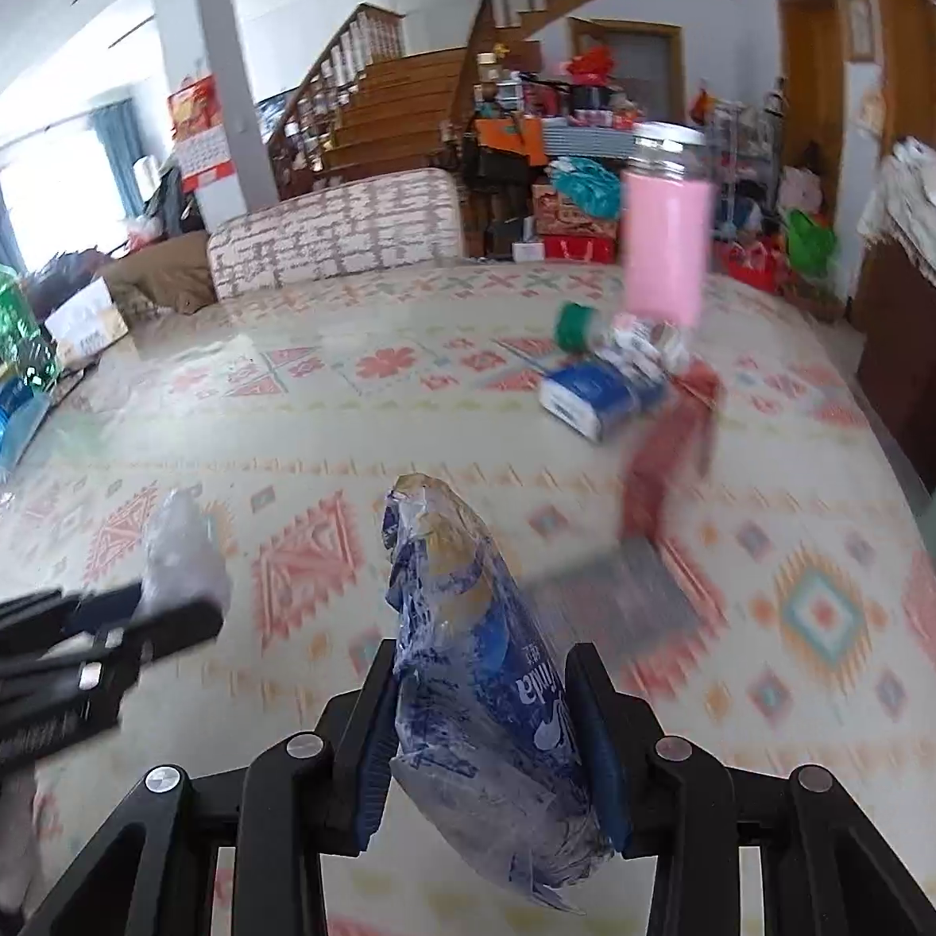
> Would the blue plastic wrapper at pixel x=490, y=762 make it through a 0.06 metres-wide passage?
yes
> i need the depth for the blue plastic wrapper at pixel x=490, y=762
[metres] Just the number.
0.08
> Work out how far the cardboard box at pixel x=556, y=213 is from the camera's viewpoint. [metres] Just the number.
2.06
